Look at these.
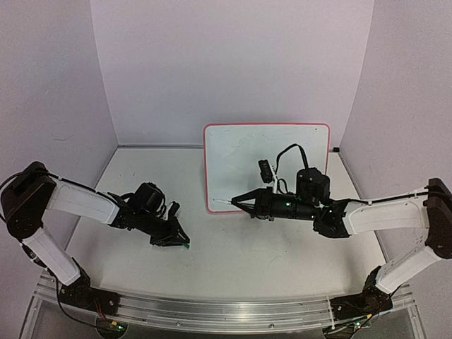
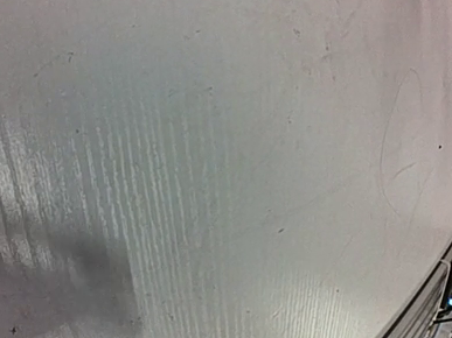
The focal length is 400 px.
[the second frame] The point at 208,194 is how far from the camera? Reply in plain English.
Maybe 12.7 cm.
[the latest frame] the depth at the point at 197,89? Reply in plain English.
Looks like 11.6 cm.
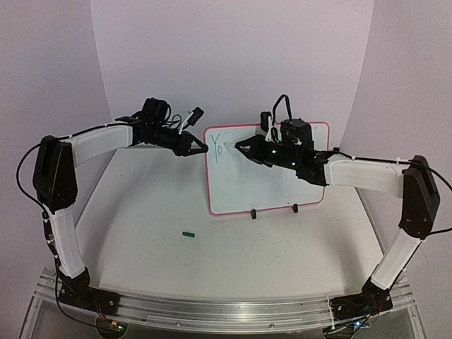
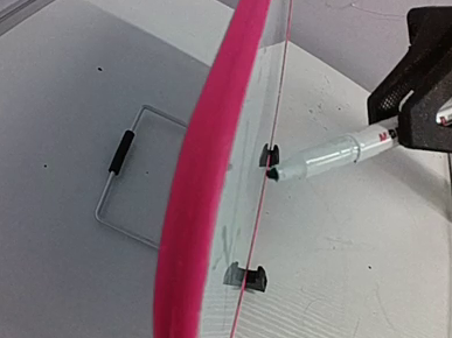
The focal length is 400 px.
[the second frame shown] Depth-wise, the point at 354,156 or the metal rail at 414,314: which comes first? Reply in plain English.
The point at 354,156 is the nearer one.
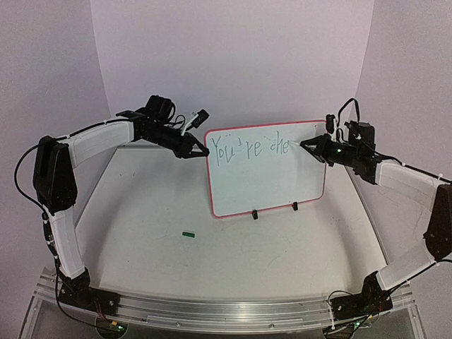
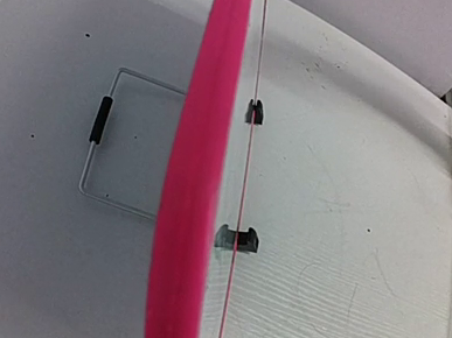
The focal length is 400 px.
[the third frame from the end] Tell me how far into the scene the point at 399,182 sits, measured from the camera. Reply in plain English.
Looks like 56.7 cm.
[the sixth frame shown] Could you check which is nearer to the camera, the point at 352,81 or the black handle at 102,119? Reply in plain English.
Looks like the black handle at 102,119.
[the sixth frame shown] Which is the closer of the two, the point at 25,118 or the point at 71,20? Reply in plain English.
the point at 25,118
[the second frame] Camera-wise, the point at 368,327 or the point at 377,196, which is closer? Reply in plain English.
Closer: the point at 377,196
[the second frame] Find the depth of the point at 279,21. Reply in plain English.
Estimated at 13.5 cm.
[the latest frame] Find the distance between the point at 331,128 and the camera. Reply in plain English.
About 50.5 cm from the camera.
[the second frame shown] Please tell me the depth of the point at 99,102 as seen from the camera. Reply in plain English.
Its depth is about 9.4 cm.
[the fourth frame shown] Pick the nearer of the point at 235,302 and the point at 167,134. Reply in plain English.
Going with the point at 235,302.
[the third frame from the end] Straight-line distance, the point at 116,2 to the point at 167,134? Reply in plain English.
26.3 cm
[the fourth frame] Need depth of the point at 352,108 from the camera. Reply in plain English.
About 62.8 cm.
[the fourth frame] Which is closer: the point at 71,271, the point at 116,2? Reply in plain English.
The nearer one is the point at 71,271.
